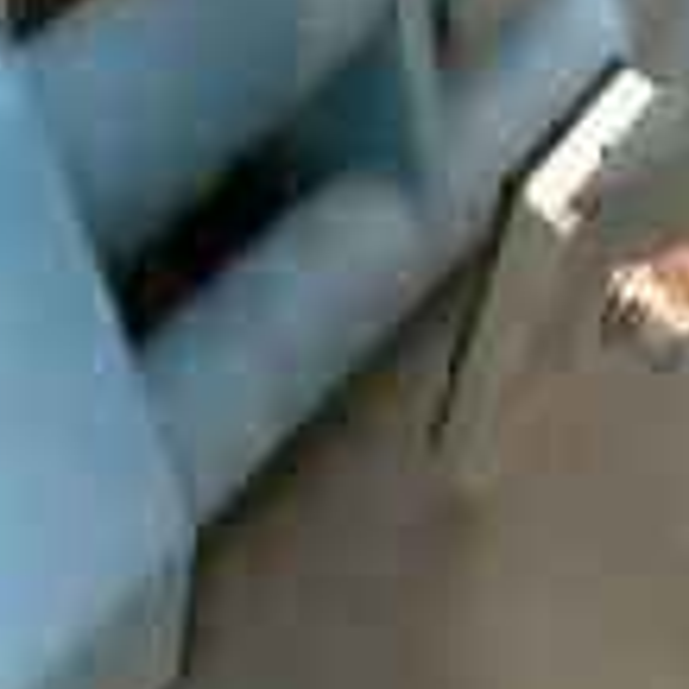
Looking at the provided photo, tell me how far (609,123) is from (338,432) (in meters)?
0.053

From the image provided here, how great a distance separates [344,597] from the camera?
13.7 centimetres

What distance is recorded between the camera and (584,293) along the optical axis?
115mm

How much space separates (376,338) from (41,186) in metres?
0.061

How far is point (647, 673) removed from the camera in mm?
141

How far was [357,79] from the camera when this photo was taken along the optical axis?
0.140 m

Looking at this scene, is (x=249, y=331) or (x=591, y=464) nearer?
(x=249, y=331)

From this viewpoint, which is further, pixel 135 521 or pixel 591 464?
pixel 591 464

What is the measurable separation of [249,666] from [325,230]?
45mm

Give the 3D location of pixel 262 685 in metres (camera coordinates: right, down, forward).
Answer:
(-0.011, 0.034, 0.129)

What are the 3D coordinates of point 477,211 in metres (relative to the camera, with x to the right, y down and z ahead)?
(0.019, -0.015, 0.152)

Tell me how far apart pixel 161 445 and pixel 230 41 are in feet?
0.119

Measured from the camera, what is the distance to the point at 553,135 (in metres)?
0.116

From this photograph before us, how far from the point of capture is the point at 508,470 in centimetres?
15.1

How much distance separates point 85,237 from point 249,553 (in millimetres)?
54

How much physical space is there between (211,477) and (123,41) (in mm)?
40

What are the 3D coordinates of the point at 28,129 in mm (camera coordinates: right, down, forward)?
(-30, -15, 90)

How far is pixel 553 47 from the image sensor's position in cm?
16.4

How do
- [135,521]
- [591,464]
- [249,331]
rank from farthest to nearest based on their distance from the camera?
1. [591,464]
2. [249,331]
3. [135,521]

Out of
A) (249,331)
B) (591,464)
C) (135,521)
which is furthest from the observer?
(591,464)

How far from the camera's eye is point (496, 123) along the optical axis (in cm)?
15.5

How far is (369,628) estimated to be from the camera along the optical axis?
0.446 ft

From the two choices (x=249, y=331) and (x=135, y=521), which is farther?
(x=249, y=331)
